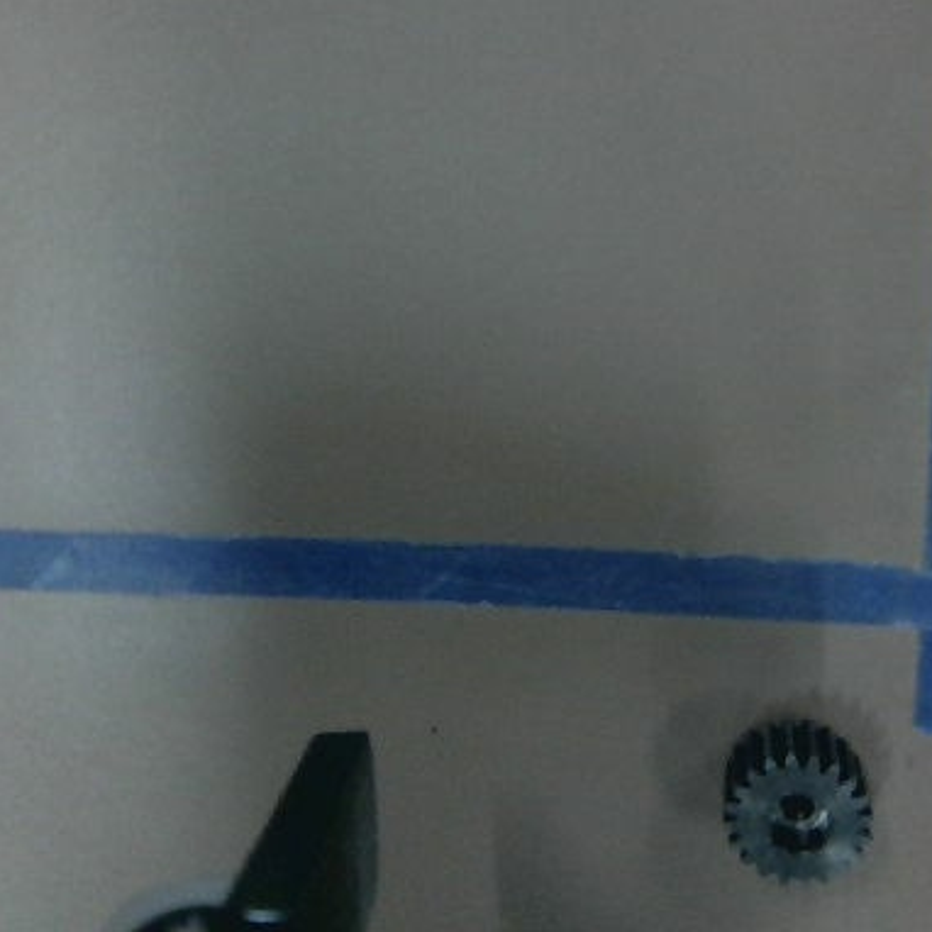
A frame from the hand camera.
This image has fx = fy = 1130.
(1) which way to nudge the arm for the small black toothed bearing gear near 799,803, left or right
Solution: Right
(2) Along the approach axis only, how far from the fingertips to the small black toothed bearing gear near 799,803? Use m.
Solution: 0.007 metres
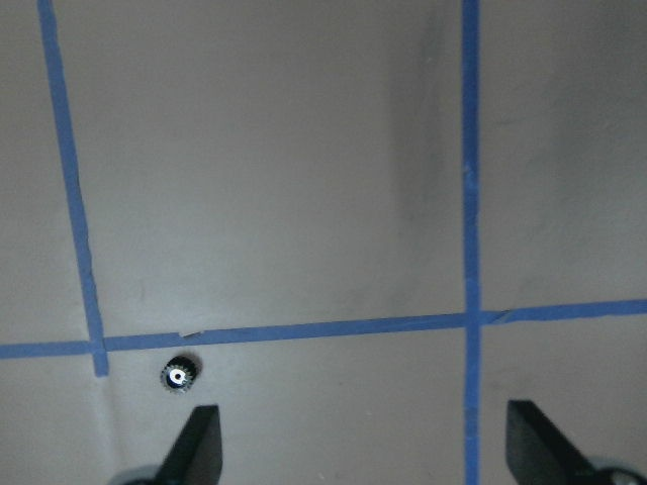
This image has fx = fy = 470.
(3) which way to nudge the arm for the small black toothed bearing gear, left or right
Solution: Left
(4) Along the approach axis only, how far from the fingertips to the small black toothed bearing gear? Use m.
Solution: 0.148 metres
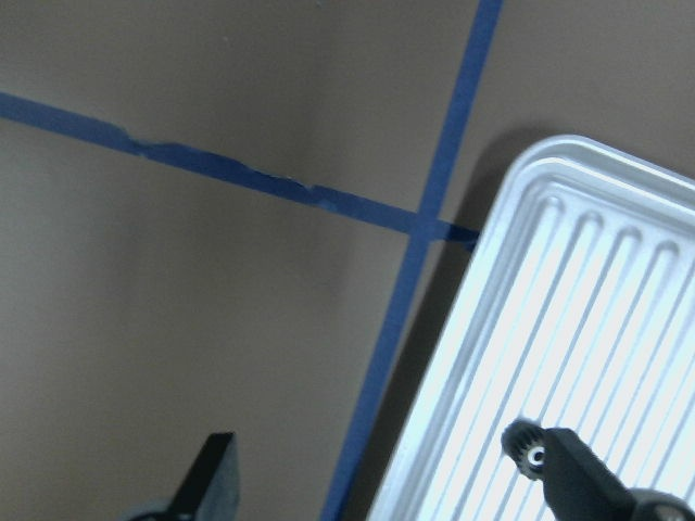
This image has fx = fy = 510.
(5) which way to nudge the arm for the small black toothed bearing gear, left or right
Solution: Right
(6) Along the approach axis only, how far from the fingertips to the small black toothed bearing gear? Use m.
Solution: 0.070 metres
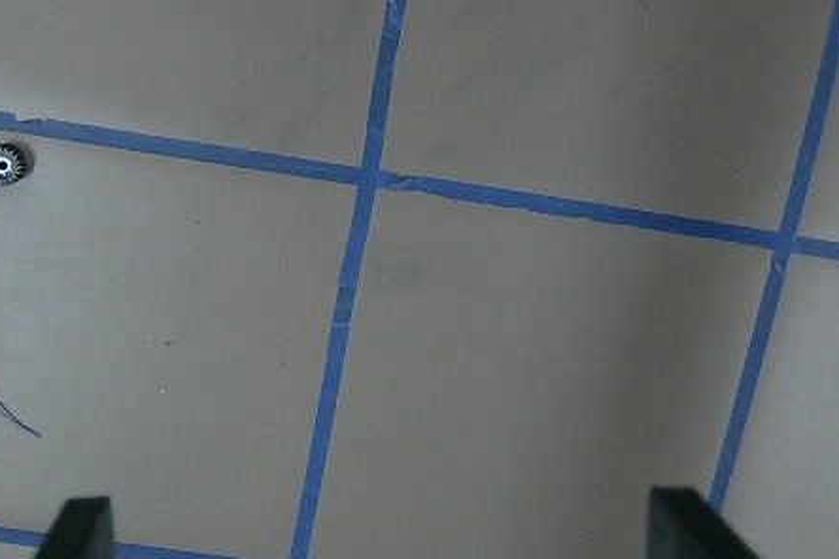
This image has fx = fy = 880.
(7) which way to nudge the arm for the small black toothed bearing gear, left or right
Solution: Left
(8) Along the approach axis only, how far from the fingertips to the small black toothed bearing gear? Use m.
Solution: 0.311 metres
